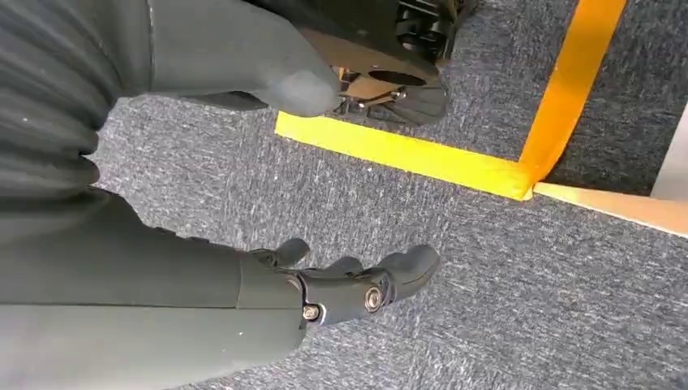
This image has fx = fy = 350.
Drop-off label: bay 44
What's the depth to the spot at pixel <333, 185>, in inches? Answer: 28.5 inches
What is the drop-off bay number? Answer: 44
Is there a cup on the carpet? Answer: no
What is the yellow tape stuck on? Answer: the grey carpet
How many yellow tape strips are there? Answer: one
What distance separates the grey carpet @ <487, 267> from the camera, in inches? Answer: 24.7 inches
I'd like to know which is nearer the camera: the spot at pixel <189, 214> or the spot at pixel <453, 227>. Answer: the spot at pixel <453, 227>
